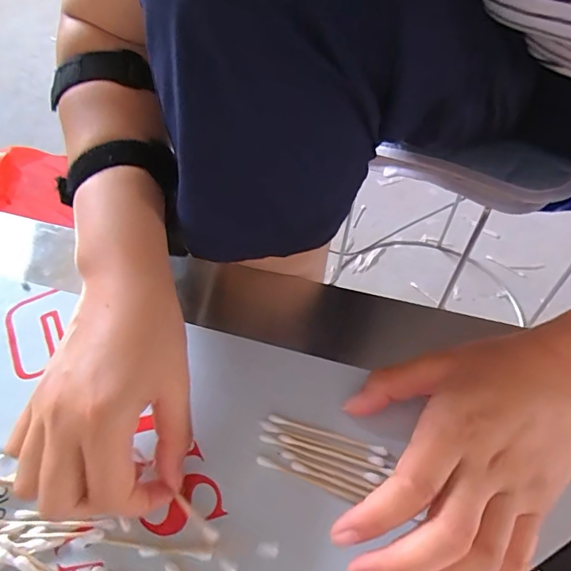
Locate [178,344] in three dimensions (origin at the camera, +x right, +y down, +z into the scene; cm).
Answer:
(-6.0, 3.2, 24.9)

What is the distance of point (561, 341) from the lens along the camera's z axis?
0.874ft

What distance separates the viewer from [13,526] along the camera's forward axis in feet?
0.786

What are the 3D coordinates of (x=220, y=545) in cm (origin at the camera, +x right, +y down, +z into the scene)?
(-3.5, 13.3, 24.1)

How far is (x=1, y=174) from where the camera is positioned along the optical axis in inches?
23.37

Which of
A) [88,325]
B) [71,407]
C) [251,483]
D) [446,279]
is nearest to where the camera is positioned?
[71,407]

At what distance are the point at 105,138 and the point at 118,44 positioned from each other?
7.0 centimetres

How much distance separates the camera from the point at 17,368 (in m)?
0.298

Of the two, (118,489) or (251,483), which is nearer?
(118,489)

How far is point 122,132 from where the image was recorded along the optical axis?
0.283m

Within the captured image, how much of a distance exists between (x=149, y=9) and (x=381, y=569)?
0.904 ft

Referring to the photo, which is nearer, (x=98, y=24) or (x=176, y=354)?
(x=176, y=354)

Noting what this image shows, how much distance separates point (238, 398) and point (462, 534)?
13.5cm

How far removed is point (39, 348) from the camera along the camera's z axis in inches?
12.26

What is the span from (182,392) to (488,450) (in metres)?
0.157

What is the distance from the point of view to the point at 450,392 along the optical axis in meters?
0.261

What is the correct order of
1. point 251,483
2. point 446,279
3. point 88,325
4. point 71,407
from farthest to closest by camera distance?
point 446,279
point 251,483
point 88,325
point 71,407

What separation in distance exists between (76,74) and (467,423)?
31.7 centimetres

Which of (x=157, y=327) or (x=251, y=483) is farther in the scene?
(x=251, y=483)

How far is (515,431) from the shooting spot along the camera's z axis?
25.3cm

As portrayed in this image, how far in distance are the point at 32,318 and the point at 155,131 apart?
6.57 inches

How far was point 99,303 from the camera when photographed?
239mm

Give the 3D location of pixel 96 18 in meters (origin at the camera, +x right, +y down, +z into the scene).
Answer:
(-0.126, -0.178, 0.281)
